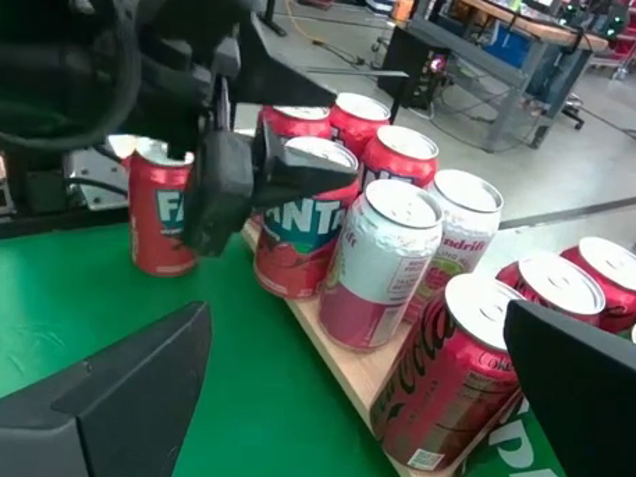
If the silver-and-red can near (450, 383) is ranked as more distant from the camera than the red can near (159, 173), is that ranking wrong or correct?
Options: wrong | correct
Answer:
wrong
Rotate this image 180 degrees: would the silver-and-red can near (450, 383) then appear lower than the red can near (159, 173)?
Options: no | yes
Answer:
no
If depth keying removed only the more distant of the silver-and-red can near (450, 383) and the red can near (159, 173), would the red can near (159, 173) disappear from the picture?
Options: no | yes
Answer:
yes
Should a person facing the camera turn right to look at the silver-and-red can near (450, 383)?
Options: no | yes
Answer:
no
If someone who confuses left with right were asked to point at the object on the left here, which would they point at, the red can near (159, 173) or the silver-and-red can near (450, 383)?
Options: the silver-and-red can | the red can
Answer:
the silver-and-red can
